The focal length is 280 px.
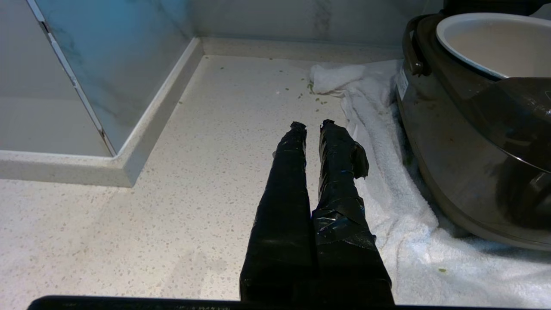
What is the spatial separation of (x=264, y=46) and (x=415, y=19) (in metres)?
0.32

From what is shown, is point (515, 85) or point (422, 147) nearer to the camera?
point (515, 85)

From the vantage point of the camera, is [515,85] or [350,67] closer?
[515,85]

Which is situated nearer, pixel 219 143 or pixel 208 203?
pixel 208 203

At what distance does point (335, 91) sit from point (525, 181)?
0.36m

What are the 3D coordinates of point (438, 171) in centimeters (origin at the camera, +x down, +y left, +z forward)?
(1.4, -18.2, 31.4)

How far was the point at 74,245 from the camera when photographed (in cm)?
32.2

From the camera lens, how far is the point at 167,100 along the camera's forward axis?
1.536 feet

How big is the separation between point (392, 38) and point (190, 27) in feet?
1.44

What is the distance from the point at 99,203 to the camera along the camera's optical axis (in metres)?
0.36

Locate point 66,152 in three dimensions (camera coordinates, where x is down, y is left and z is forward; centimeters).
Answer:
(-0.9, 26.3, 35.7)

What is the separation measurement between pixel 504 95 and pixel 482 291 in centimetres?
20.0

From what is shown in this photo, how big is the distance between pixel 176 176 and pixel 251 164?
10.6 centimetres

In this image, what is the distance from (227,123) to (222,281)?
26.2cm

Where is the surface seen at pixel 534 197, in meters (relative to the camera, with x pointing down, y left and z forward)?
(0.032, -0.218, 0.236)

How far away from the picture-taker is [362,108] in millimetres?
488

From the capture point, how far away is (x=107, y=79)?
0.33 m

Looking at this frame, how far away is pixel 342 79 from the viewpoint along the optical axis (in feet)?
1.78

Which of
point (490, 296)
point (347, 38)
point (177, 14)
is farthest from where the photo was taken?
point (347, 38)

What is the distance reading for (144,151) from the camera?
403mm

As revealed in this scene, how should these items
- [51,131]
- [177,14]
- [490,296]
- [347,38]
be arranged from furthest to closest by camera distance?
[347,38] > [177,14] > [51,131] > [490,296]

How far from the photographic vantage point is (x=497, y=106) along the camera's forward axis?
0.23m

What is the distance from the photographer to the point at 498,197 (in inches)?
10.00
